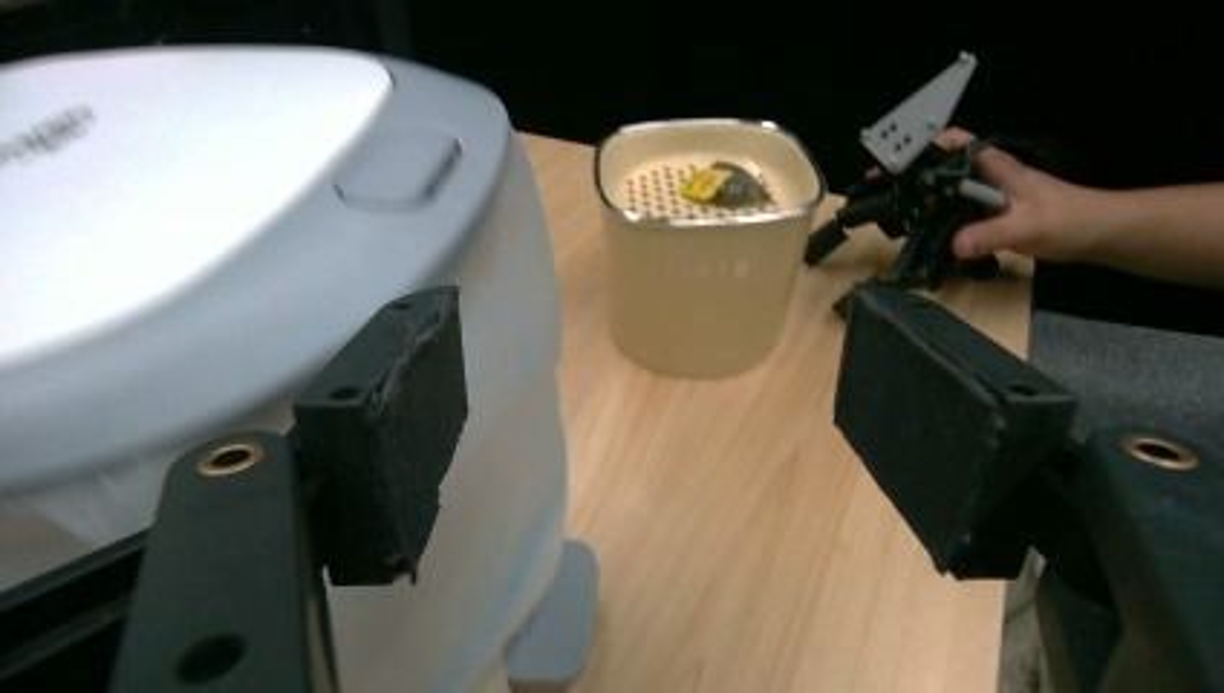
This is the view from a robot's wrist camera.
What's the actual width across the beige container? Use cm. 12.0 centimeters.
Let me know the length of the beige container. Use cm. 18.8 centimeters.
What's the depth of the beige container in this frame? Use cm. 37.0 centimeters.
